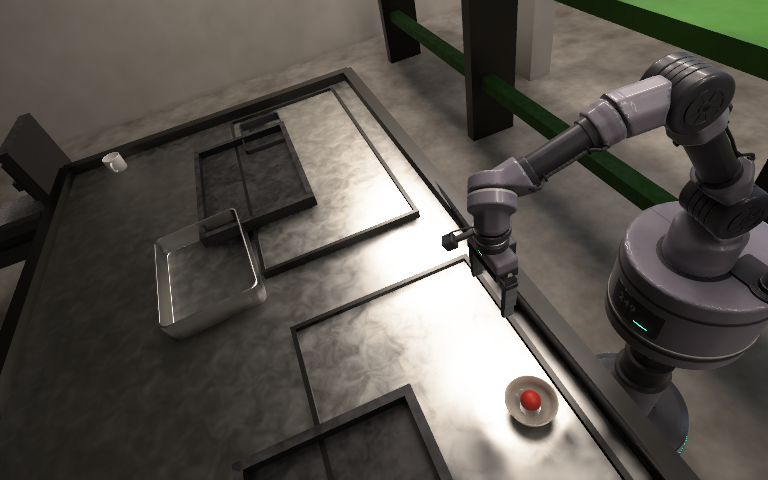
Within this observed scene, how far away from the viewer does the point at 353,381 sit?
1.184 m

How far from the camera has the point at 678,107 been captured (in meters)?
0.606

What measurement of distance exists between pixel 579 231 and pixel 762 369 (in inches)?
40.78

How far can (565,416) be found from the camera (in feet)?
3.349

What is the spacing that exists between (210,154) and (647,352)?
2.027 meters

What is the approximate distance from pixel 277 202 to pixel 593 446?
1392 mm

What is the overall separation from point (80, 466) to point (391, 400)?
90.1 cm

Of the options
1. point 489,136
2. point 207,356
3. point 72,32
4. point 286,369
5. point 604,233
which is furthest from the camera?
point 72,32

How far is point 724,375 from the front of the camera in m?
1.826

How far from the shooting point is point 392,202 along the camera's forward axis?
1677mm

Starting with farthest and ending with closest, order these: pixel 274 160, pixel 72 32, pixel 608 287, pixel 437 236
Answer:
1. pixel 72 32
2. pixel 274 160
3. pixel 437 236
4. pixel 608 287

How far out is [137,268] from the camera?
1.715 metres

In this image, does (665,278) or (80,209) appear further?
(80,209)

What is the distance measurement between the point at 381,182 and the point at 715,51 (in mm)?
1187

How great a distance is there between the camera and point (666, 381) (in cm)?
134.7

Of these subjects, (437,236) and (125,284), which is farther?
(125,284)

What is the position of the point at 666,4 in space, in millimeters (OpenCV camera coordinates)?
(981, -817, 1466)

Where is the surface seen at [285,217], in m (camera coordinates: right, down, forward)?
(-0.405, -0.092, 1.736)

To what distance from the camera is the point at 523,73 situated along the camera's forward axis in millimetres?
3836

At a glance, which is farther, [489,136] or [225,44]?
[225,44]

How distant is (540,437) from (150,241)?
65.70 inches

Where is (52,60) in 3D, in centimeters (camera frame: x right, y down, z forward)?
(-330.7, -179.1, 421.4)

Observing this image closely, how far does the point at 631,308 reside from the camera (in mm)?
1040
